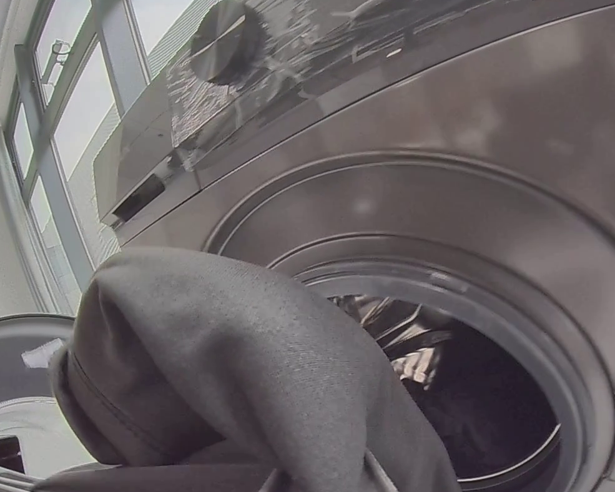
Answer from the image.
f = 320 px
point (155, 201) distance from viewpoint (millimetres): 307
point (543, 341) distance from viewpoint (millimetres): 157
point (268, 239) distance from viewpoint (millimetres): 248
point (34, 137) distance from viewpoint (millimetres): 2166
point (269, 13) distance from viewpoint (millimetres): 182
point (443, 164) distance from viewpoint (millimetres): 161
